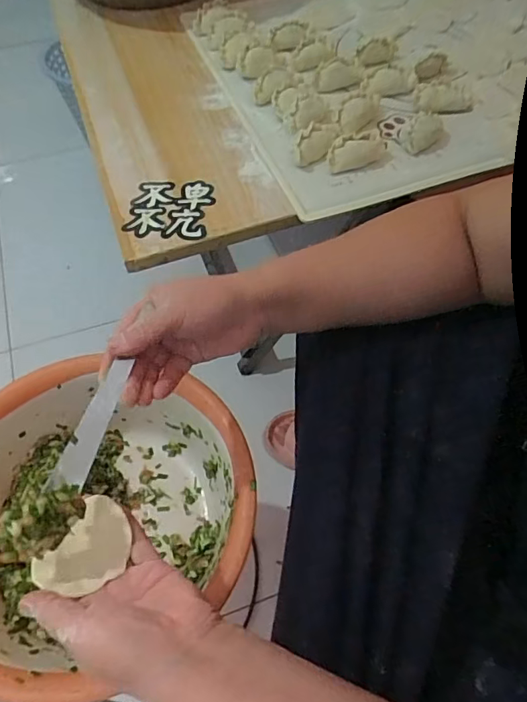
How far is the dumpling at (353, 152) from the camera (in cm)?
46.9
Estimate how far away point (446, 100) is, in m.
0.51
